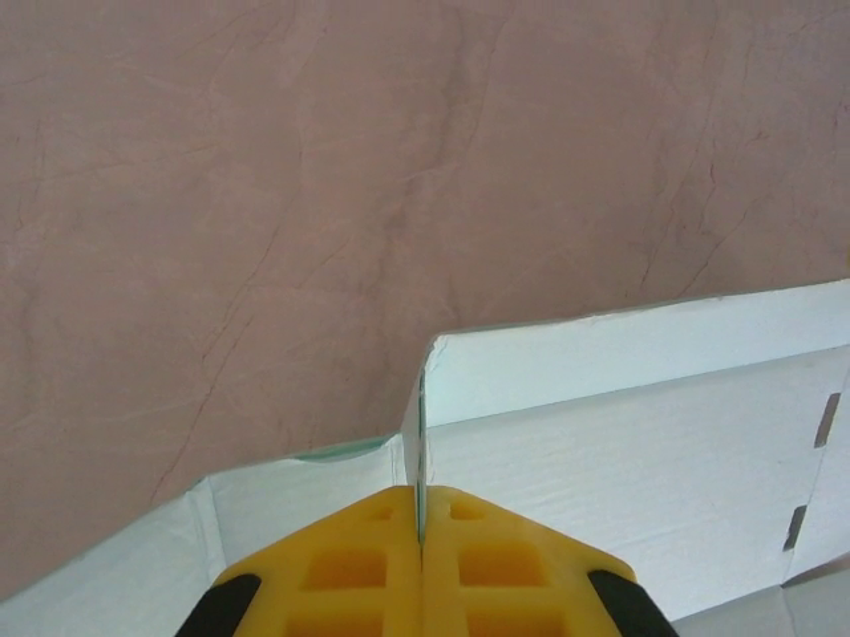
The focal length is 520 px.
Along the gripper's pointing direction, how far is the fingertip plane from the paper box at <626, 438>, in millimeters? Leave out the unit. 45
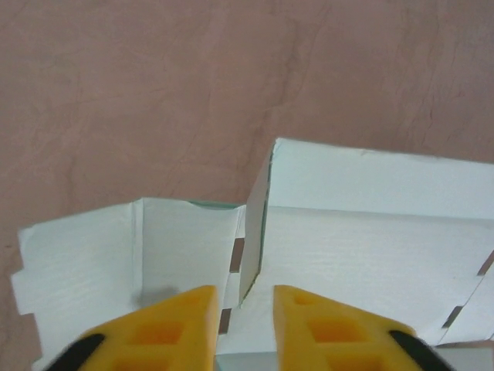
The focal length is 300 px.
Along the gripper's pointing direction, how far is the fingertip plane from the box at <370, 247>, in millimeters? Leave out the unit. 50
